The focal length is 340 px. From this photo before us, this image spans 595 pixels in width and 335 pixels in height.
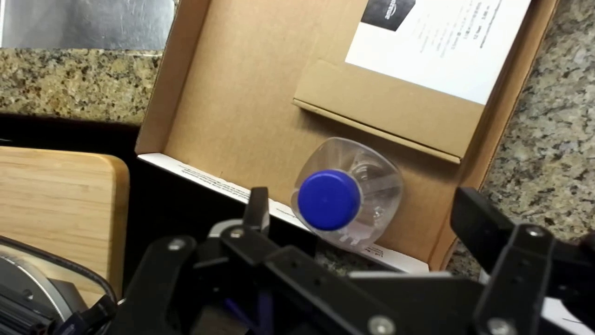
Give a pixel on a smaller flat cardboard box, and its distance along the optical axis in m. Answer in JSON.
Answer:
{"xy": [386, 107], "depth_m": 0.306}

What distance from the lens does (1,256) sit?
317mm

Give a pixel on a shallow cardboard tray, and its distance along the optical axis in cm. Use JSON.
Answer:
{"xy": [241, 93], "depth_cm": 37.4}

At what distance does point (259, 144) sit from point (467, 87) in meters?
0.207

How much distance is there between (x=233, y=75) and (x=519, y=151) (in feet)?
0.958

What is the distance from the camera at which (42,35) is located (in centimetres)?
66.7

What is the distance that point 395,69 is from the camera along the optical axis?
30.4 centimetres

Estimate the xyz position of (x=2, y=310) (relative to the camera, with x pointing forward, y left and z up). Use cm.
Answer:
(28.9, 25.2, -12.1)

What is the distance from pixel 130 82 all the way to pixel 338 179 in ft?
1.173

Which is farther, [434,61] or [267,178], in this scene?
[267,178]

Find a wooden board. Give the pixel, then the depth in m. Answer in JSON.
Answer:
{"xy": [60, 200], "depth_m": 0.310}

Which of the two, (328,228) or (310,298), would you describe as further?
(328,228)

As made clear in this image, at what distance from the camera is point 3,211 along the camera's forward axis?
32.8cm

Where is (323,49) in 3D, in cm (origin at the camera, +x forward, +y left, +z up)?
(32.3, -2.2, 11.2)

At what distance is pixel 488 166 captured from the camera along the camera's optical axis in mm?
271

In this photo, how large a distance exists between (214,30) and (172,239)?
0.333m

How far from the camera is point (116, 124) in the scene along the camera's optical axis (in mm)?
432

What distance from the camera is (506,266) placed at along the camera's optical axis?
0.090m

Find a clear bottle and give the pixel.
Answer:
(379, 204)

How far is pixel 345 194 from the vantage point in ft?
0.534

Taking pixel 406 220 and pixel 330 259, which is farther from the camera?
pixel 330 259
